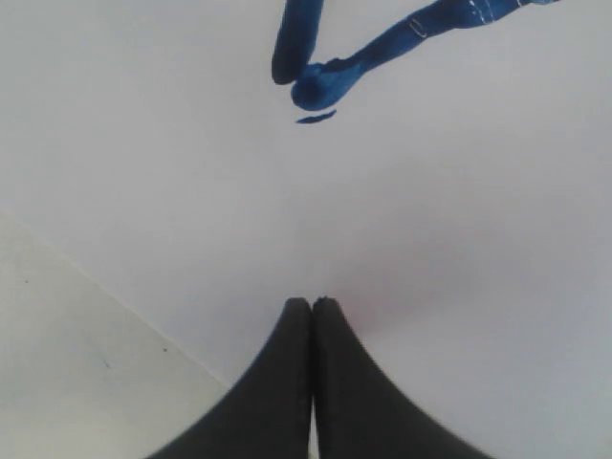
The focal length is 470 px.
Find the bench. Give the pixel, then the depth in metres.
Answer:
(67, 373), 0.115 metres

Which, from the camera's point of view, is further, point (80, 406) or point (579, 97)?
point (579, 97)

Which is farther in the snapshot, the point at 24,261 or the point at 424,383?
the point at 424,383

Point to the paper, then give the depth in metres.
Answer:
[382,210], 0.137 metres

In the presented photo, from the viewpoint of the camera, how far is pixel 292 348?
90mm

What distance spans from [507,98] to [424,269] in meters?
0.060

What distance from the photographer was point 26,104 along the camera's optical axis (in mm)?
112

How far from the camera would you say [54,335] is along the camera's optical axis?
114mm

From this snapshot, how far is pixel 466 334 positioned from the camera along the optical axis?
0.477 ft

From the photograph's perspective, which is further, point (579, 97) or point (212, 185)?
point (579, 97)

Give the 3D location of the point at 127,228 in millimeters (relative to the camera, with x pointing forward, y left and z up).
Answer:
(118, 44, -5)

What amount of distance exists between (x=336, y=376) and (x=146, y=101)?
3.20 inches

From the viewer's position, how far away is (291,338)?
9.3 centimetres

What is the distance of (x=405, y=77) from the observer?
0.456 ft

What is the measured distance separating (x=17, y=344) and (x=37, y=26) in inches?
2.96

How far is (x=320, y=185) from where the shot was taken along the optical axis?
13.2 centimetres

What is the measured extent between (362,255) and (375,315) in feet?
0.058

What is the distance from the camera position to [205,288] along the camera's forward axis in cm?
12.4

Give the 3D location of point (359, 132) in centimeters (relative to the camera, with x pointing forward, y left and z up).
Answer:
(13.5, -1.5, 2.2)
